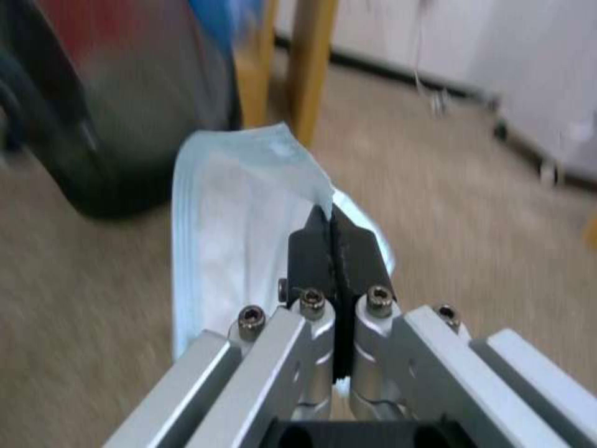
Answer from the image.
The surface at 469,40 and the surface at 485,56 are 0.092 meters apart.
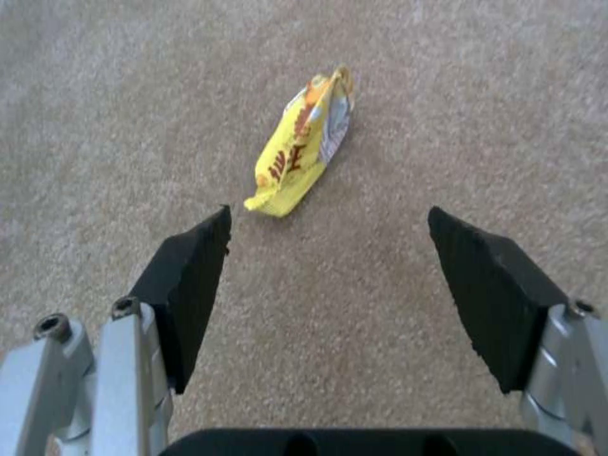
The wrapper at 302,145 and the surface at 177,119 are 0.164 meters apart.
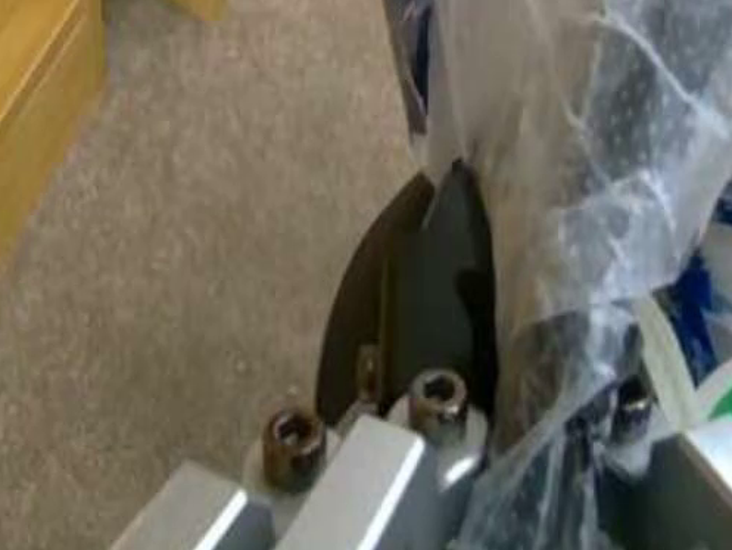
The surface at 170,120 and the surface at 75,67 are 0.079 meters apart.
